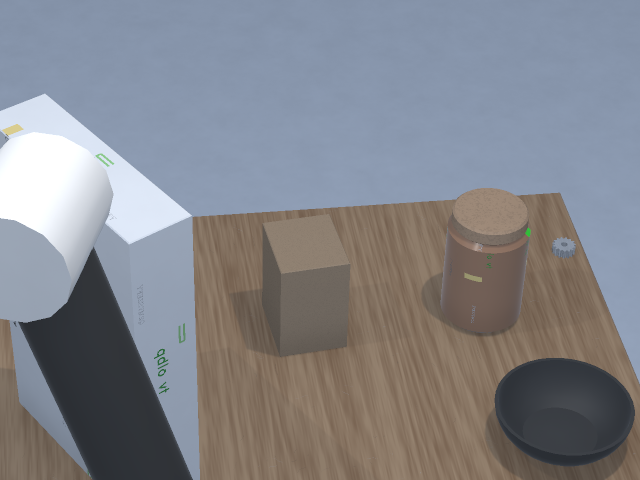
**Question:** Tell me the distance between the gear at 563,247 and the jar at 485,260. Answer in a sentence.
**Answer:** That's roughly 0.17 meters.

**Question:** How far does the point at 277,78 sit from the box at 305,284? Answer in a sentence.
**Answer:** I get 1.83 meters.

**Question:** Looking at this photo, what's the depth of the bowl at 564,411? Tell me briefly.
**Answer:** 1.46 meters or so.

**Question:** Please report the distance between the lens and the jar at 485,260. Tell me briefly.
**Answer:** 1.48 meters from the camera.

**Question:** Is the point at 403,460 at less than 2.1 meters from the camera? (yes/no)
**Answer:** Yes

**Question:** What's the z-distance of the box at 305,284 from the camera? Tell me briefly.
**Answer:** Roughly 1.46 meters from the viewpoint.

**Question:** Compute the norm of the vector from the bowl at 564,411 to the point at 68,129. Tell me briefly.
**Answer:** About 0.50 meters, straight-line.

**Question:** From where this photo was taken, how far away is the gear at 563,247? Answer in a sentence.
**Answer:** That's 1.63 meters.

